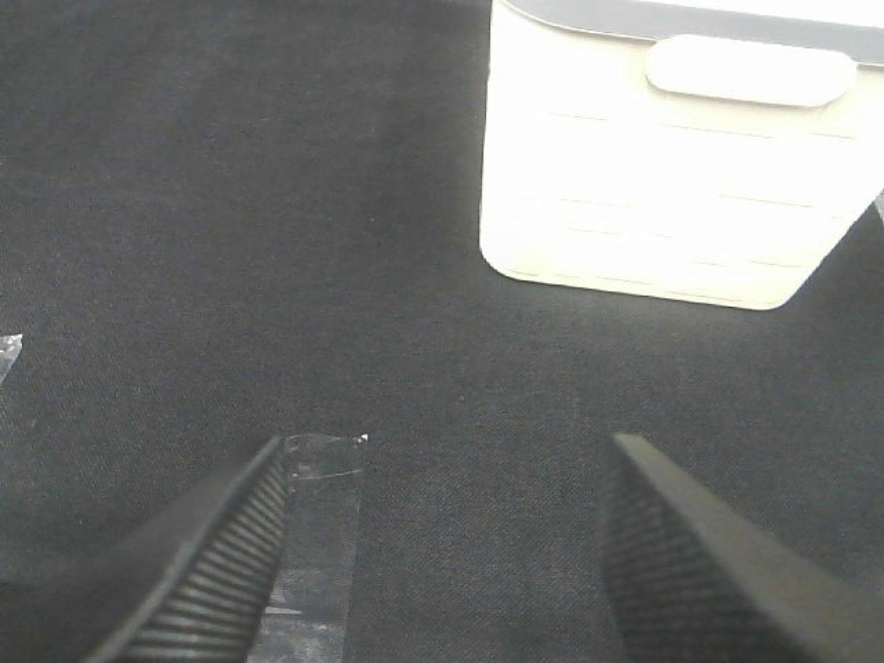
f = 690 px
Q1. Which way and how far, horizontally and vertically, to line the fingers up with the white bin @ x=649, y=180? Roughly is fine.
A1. Right by 120 mm, up by 2 mm.

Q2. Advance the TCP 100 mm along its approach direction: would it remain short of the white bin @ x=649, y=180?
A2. Yes.

